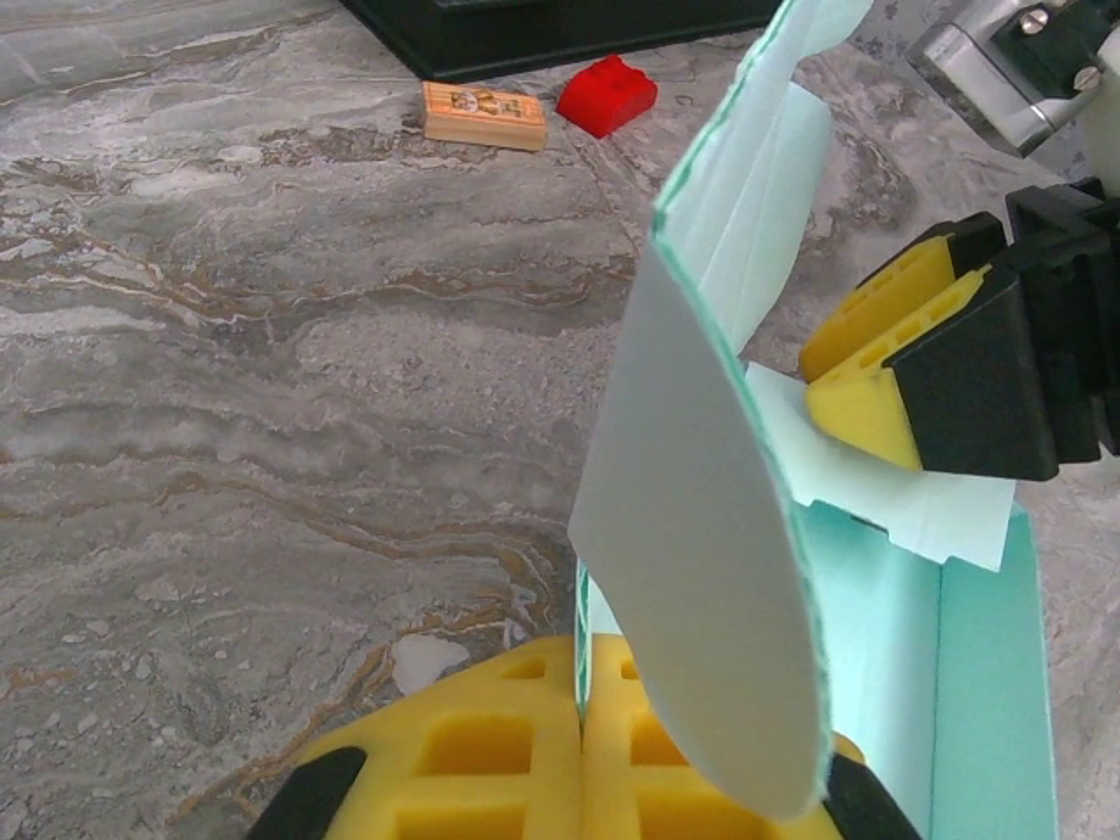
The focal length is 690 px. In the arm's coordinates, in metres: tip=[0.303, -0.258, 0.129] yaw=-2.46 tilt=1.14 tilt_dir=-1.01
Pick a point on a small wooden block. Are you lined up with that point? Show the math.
Small wooden block: at (461, 114)
Going straight down, the gripper lands at: (470, 814)
Error right in the picture ≈ -0.038 m
Error up in the picture ≈ 0.295 m
Picture right, in the arm's axes = (cos(yaw), sin(yaw)) = (cos(-2.46), sin(-2.46)) = (-0.777, -0.630)
Picture up, in the arm's axes = (-sin(yaw), cos(yaw)) = (0.630, -0.777)
Move = error right × picture right + error up × picture up = -0.038 × (-0.777, -0.630) + 0.295 × (0.630, -0.777) = (0.215, -0.205) m
Goal = tip + move = (0.303, -0.258) + (0.215, -0.205) = (0.518, -0.463) m
Length of the move = √(0.215² + (-0.205)²) = 0.297 m
Lined up (within 0.02 m)? 0.297 ≥ 0.02, so no
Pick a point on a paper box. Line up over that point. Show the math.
Paper box: at (858, 552)
Going straight down, the gripper lands at: (470, 814)
Error right in the picture ≈ 0.133 m
Error up in the picture ≈ 0.089 m
Picture right, in the arm's axes = (cos(yaw), sin(yaw)) = (cos(-2.46), sin(-2.46)) = (-0.777, -0.630)
Picture up, in the arm's axes = (-sin(yaw), cos(yaw)) = (0.630, -0.777)
Move = error right × picture right + error up × picture up = 0.133 × (-0.777, -0.630) + 0.089 × (0.630, -0.777) = (-0.047, -0.153) m
Goal = tip + move = (0.303, -0.258) + (-0.047, -0.153) = (0.256, -0.411) m
Length of the move = √((-0.047)² + (-0.153)²) = 0.160 m
Lined up before moving (within 0.02 m)? 0.160 ≥ 0.02, so no
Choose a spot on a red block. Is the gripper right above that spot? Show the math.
Red block: at (608, 91)
Going straight down, the gripper lands at: (470, 814)
Error right in the picture ≈ 0.037 m
Error up in the picture ≈ 0.345 m
Picture right, in the arm's axes = (cos(yaw), sin(yaw)) = (cos(-2.46), sin(-2.46)) = (-0.777, -0.630)
Picture up, in the arm's axes = (-sin(yaw), cos(yaw)) = (0.630, -0.777)
Move = error right × picture right + error up × picture up = 0.037 × (-0.777, -0.630) + 0.345 × (0.630, -0.777) = (0.189, -0.291) m
Goal = tip + move = (0.303, -0.258) + (0.189, -0.291) = (0.492, -0.549) m
Length of the move = √(0.189² + (-0.291)²) = 0.347 m
Lined up (within 0.02 m)? 0.347 ≥ 0.02, so no
